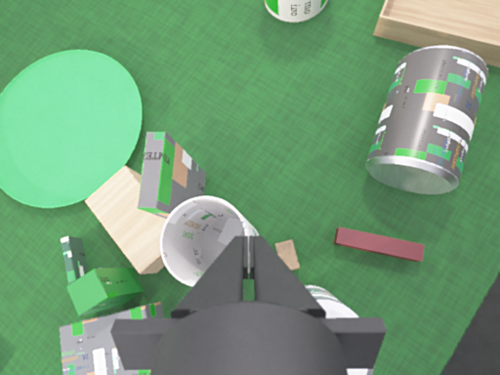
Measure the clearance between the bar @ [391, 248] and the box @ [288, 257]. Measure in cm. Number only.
3.8
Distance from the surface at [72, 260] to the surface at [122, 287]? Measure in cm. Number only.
6.9
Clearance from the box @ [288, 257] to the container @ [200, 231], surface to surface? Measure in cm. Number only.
1.6
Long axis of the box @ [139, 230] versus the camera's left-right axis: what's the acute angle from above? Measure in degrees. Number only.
48
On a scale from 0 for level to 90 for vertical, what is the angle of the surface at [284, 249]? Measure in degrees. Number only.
0
